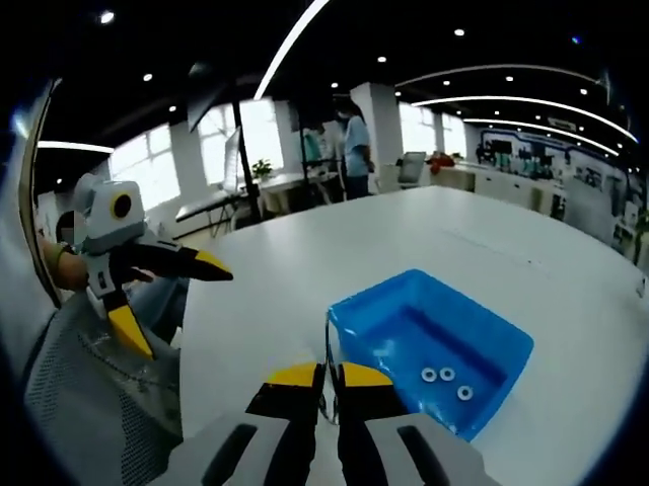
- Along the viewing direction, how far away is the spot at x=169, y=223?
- The distance from the camera to the spot at x=169, y=223 comes out to 339.5 cm.
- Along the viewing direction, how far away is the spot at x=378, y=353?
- The spot at x=378, y=353 is at a depth of 19.8 cm.
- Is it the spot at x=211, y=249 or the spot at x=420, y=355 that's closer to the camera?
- Of the spot at x=211, y=249 and the spot at x=420, y=355, the one in front from the camera's view is the spot at x=420, y=355.
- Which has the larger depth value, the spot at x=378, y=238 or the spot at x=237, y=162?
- Of the pair the spot at x=378, y=238 and the spot at x=237, y=162, the one farther out is the spot at x=237, y=162.
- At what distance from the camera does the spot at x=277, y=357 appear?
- The depth at the spot at x=277, y=357 is 21.2 cm.
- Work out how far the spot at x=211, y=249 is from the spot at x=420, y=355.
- Taking depth into account, the spot at x=211, y=249 and the spot at x=420, y=355 are 57.3 cm apart.
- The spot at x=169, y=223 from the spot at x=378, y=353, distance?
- The 3D distance between the spot at x=169, y=223 and the spot at x=378, y=353 comes to 458.7 cm.
